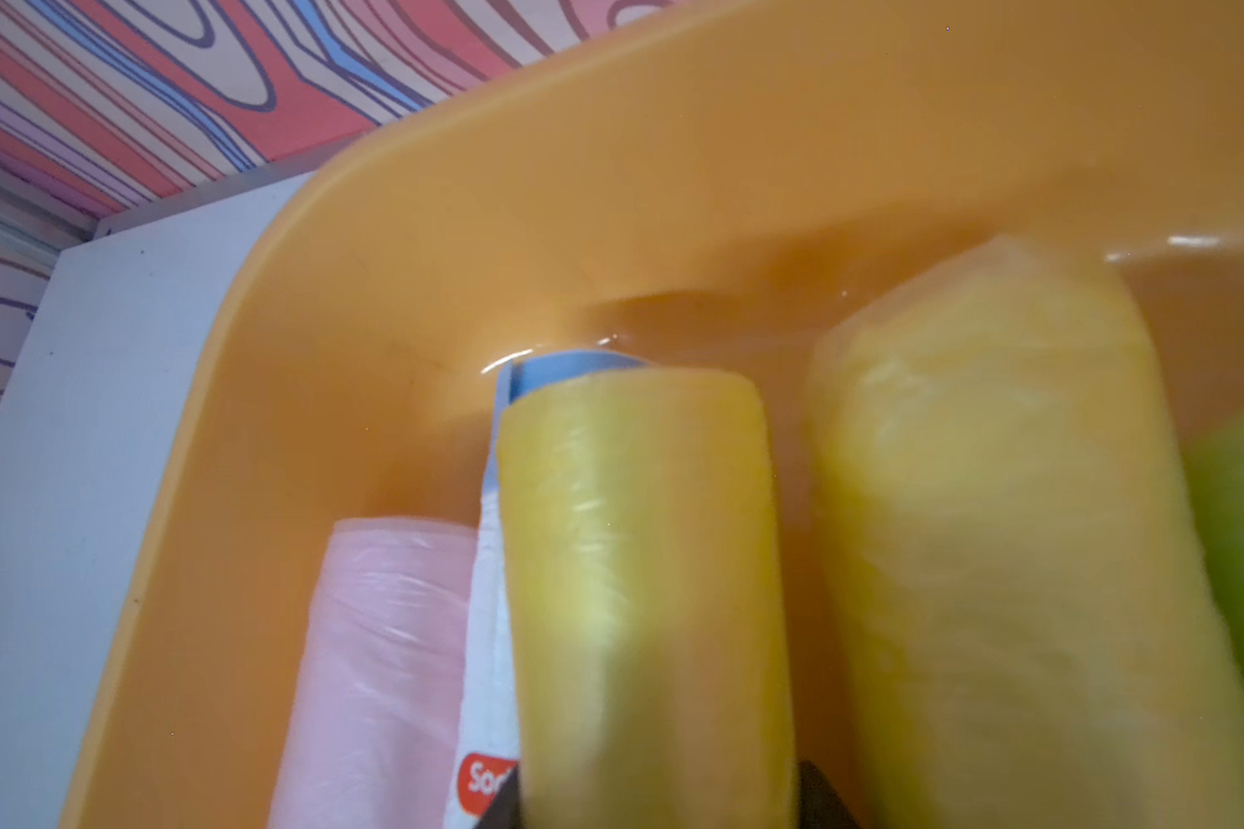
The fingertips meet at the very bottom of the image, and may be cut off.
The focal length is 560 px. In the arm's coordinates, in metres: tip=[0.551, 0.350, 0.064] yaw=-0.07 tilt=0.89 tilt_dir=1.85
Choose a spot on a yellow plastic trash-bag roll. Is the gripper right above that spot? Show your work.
Yellow plastic trash-bag roll: at (1069, 782)
Where the gripper would land: (662, 794)
Error right in the picture ~ 0.058 m
Error up in the picture ~ 0.005 m
Picture right, in the arm's axes = (cos(yaw), sin(yaw)) = (cos(-0.07), sin(-0.07)) = (0.998, -0.070)
Picture up, in the arm's axes = (-sin(yaw), cos(yaw)) = (0.070, 0.998)
Move = error right * picture right + error up * picture up = 0.058 * (0.998, -0.070) + 0.005 * (0.070, 0.998) = (0.058, 0.001) m
New position = tip + move = (0.551, 0.350) + (0.058, 0.001) = (0.609, 0.351) m
Distance to move = sqrt(0.058**2 + 0.001**2) = 0.058 m
Lined up (within 0.02 m)? 0.058 >= 0.02, so no
